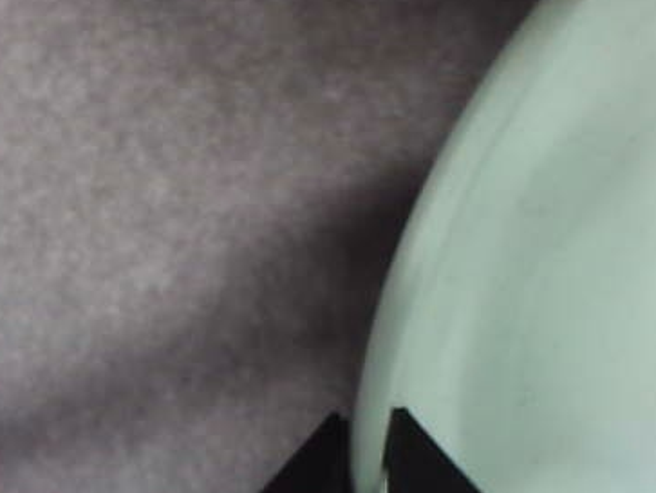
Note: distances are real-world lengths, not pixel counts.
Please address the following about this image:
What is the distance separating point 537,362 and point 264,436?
4.9cm

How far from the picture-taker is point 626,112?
5.06 inches

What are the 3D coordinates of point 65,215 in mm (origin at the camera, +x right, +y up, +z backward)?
(-39, 5, -123)

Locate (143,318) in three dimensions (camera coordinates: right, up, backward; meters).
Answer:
(-0.029, -0.011, -0.131)

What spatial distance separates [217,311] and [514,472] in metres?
0.061

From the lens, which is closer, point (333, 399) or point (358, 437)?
point (358, 437)

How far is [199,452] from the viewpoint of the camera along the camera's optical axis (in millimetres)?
142

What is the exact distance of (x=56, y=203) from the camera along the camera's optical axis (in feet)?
0.401

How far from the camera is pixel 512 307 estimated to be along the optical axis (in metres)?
0.135

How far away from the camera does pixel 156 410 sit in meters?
0.137

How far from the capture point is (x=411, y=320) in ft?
0.412

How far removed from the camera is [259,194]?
0.418ft

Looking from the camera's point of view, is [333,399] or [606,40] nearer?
[606,40]

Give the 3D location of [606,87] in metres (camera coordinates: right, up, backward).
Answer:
(0.043, 0.025, -0.126)

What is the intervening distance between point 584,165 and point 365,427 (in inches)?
2.13

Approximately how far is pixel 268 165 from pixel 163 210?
1.7 cm

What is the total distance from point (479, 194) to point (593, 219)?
0.023 m

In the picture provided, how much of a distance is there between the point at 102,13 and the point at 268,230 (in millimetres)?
40

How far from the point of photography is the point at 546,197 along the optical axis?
0.129m

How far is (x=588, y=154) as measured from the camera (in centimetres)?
12.9

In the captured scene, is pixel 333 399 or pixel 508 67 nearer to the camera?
pixel 508 67
